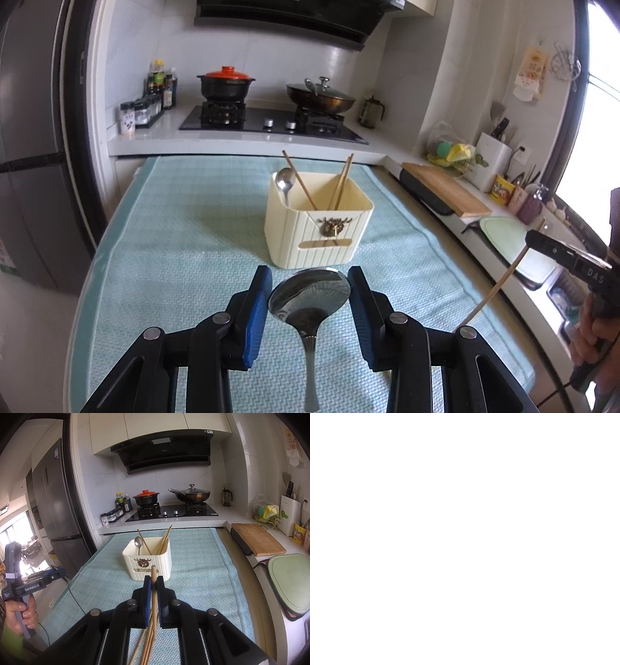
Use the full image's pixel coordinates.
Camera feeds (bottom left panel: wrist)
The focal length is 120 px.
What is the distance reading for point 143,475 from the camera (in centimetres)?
117.1

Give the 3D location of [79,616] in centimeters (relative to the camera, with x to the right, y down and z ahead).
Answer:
(-27.5, 26.0, 32.5)

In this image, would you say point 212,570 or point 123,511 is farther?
point 123,511

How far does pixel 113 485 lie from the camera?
1185 millimetres

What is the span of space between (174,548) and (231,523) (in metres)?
0.387

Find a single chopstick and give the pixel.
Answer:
(154, 599)

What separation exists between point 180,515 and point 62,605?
3.141 ft

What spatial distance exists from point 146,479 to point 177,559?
105.7cm

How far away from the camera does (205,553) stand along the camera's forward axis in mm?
536

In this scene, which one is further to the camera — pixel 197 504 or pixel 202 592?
pixel 197 504

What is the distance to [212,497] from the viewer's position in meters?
1.121

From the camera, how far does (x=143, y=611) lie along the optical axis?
71 mm

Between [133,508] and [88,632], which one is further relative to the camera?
[133,508]

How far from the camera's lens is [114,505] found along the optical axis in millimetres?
1233

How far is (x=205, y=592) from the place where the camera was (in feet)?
1.174

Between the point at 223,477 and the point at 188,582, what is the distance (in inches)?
48.00

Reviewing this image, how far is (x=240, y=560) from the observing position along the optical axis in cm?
43.8

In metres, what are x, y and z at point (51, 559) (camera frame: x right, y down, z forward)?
(-1.797, 0.207, 1.536)
